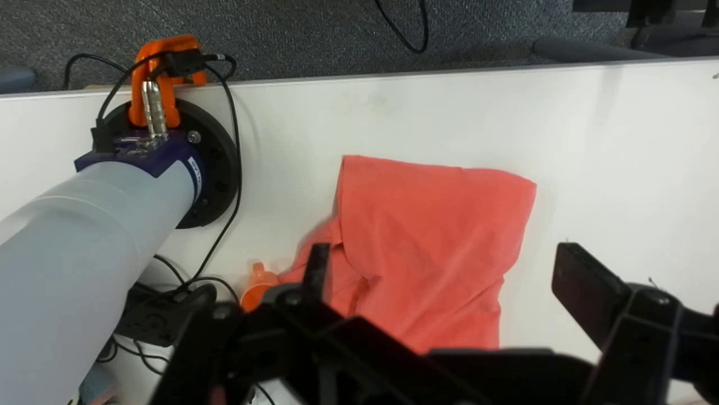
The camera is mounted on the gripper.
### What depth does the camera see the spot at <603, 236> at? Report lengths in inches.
About 21.7 inches from the camera.

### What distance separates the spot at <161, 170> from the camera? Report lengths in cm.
Roughly 38.1 centimetres.

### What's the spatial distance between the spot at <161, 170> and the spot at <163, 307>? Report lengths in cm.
~22.1 centimetres

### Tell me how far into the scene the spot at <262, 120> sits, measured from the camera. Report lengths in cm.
About 46.8 centimetres.

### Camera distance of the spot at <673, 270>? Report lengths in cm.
Somewhere near 58.1 centimetres.

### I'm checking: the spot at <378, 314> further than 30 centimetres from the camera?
Yep.

